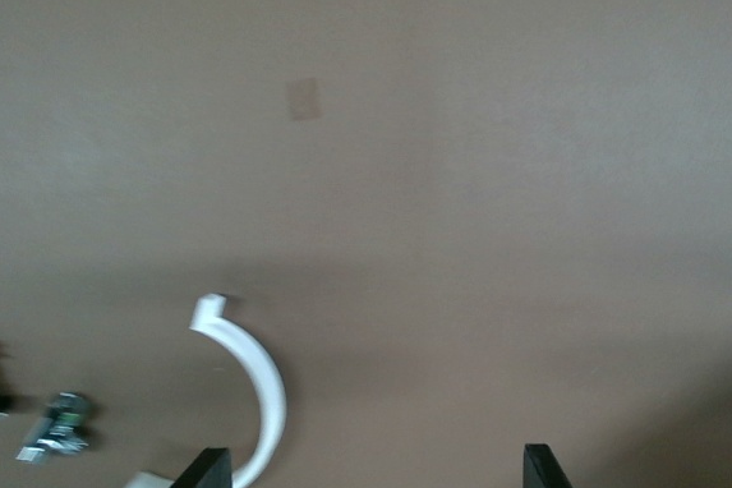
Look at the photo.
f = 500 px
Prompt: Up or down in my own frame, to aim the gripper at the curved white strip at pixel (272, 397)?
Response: down

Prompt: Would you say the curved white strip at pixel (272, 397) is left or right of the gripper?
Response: left

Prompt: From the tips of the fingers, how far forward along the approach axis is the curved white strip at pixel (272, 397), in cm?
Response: 23.2

